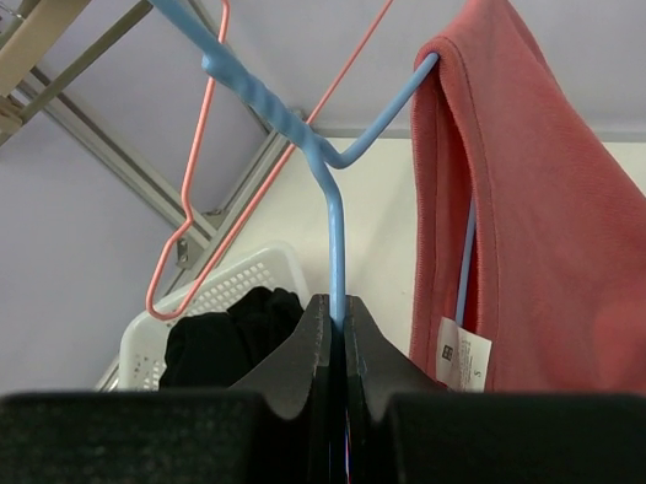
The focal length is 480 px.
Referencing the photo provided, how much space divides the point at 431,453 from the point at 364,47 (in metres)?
0.751

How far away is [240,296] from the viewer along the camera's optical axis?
2.154ft

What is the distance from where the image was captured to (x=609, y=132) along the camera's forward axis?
2.056 ft

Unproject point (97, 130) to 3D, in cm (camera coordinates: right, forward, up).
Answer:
(-29.1, 63.3, 14.4)

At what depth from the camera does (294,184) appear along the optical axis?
2.800ft

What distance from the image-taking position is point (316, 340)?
104 millimetres

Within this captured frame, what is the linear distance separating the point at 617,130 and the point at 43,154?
756 mm

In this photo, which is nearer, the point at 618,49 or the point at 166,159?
the point at 618,49

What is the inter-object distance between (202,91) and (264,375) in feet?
2.739

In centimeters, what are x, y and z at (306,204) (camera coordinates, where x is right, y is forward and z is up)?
(-2.7, 80.7, 6.2)

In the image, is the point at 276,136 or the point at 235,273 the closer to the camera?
the point at 235,273

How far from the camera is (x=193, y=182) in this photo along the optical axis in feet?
2.801

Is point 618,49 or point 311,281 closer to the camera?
point 618,49

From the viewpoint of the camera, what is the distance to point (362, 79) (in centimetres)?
77.2

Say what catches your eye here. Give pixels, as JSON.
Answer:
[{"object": "blue hanger", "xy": [337, 229]}]

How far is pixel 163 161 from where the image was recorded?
802 mm

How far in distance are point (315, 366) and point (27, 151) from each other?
0.665 meters

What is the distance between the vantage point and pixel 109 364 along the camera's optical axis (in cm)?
75.9
